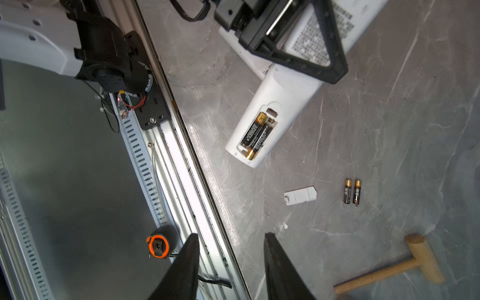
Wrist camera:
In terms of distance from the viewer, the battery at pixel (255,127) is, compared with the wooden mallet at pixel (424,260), closer.
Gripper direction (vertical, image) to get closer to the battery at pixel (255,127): up.
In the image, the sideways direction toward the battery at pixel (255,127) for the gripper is right.
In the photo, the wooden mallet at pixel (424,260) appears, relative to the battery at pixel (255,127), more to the right.
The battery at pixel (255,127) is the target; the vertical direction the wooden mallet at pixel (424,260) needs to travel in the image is up.
